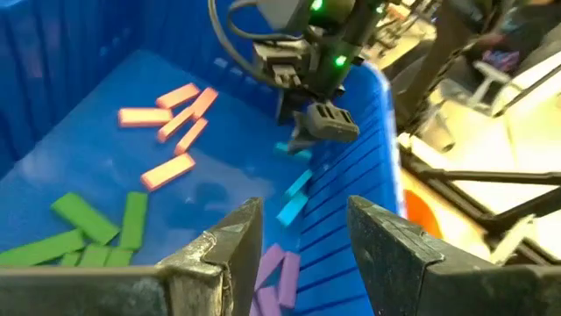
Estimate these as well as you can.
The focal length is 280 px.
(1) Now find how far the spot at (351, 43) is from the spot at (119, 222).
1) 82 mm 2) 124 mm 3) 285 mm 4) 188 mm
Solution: 3)
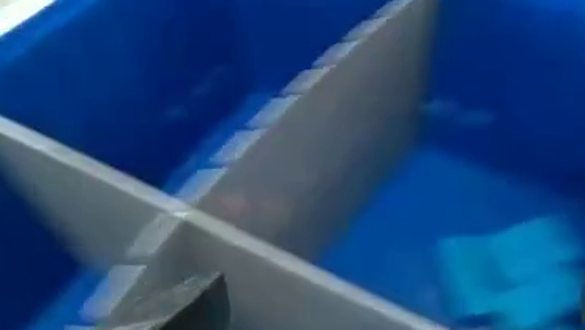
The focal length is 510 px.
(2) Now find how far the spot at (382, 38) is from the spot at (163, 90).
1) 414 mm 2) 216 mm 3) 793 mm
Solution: 2)
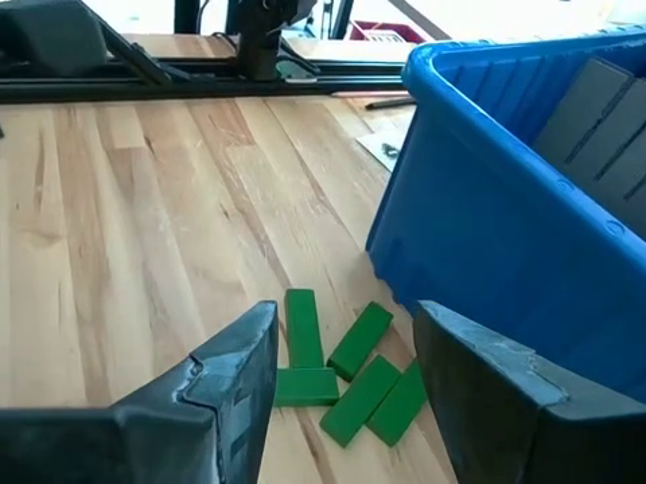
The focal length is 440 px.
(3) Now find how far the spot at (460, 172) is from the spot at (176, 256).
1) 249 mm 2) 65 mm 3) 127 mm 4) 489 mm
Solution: 1)
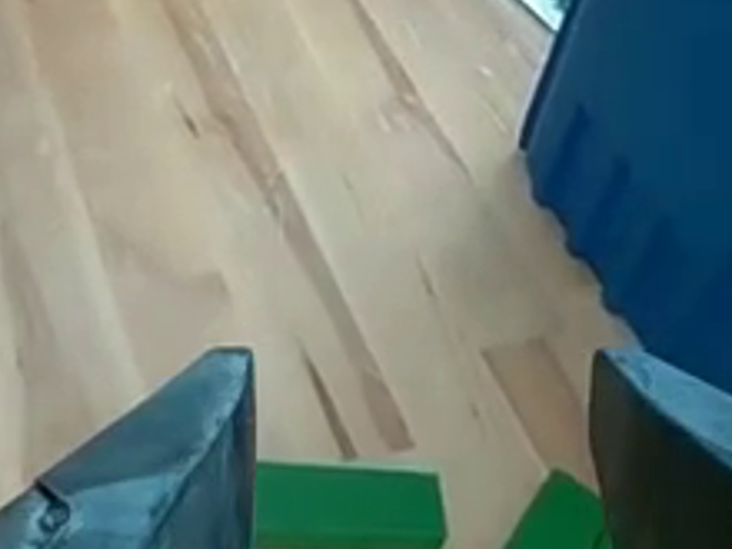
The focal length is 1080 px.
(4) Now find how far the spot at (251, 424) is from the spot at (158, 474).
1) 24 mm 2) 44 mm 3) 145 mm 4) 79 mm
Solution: 1)
